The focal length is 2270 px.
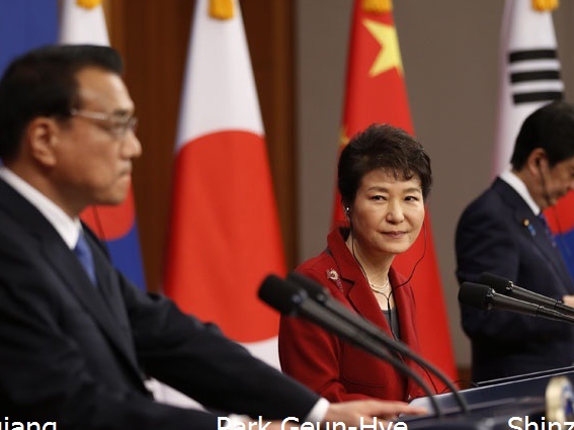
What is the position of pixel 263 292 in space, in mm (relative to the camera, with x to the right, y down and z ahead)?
(-37, 124, 3597)

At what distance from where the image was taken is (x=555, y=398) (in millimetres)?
3627

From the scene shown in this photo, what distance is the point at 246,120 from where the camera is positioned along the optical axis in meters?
9.29

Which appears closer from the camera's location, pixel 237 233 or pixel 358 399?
pixel 358 399

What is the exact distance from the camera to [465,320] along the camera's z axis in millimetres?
6901

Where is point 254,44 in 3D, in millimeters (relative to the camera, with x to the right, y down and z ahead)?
(-181, -957, 12702)

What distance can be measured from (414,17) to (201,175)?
3.74 metres

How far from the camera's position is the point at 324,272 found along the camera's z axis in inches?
209

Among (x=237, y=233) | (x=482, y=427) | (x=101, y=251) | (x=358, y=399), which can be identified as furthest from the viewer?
(x=237, y=233)

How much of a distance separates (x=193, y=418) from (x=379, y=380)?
1.66 m

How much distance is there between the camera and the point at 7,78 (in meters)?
3.67

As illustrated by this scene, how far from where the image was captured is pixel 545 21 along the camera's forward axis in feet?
32.9

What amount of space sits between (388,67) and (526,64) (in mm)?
702

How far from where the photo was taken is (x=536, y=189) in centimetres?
737

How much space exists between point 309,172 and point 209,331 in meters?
8.83

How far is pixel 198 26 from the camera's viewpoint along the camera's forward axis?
9212 mm

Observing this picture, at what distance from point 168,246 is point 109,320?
5.50 meters

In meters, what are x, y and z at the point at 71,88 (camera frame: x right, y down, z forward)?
(-0.35, -0.20, 3.65)

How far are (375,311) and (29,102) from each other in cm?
184

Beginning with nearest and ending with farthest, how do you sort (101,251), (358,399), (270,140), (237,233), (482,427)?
(482,427) → (101,251) → (358,399) → (237,233) → (270,140)

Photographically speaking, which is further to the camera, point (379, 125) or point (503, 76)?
point (503, 76)

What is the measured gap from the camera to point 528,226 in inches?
285

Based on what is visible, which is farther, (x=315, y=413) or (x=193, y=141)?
(x=193, y=141)
